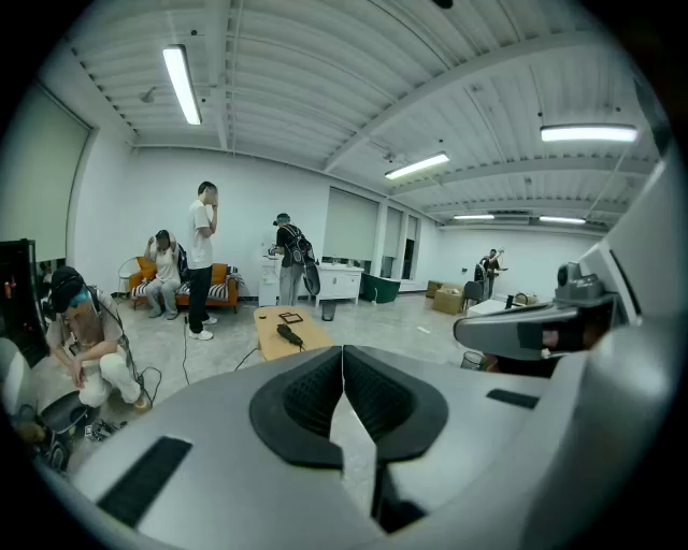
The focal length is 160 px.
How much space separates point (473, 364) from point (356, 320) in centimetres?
173.1

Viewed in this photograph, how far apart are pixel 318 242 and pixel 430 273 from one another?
4.545 m

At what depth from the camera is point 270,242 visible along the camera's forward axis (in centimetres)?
260.0

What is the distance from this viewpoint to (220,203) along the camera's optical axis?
2.244 meters

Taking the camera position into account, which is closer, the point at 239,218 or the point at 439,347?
the point at 439,347

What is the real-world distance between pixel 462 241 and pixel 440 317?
12.264 feet

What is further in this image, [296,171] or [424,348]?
[296,171]

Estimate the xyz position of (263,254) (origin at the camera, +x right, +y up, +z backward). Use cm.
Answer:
(-131.9, 30.4, -258.5)

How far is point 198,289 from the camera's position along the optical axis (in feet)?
4.543

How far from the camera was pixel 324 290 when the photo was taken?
3.034 meters

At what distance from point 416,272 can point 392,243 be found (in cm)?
142.5

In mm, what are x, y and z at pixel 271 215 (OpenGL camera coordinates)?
(-1289, 1039, -2749)

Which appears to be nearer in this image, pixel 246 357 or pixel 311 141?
pixel 246 357

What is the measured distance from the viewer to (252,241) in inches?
103.91

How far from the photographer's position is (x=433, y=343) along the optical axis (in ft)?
6.447

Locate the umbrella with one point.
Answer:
[289,335]

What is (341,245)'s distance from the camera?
3.754m

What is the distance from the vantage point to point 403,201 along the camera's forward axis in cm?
426.9
